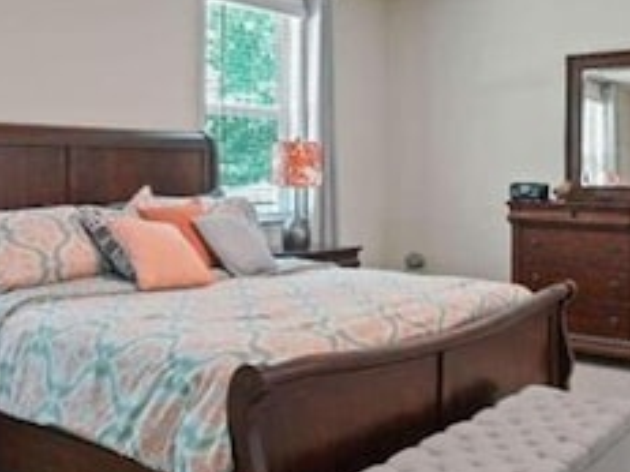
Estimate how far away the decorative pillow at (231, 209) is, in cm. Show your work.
Opposite edges: (204, 201), (257, 212)
Real size ≈ 28.3 cm
Size in pixels = √((257 - 204)² + (212 - 201)²) = 54 px
Focal length ≈ 860 px
Distance = focal length × real size / size in pixels = 860 × 28.3 / 54 = 450.7 cm
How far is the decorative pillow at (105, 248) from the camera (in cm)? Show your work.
Opposite edges: (80, 207), (134, 282)
Real size ≈ 41.4 cm
Size in pixels = √((134 - 80)² + (282 - 207)²) = 92 px
Distance = focal length × real size / size in pixels = 860 × 41.4 / 92 = 387.0 cm
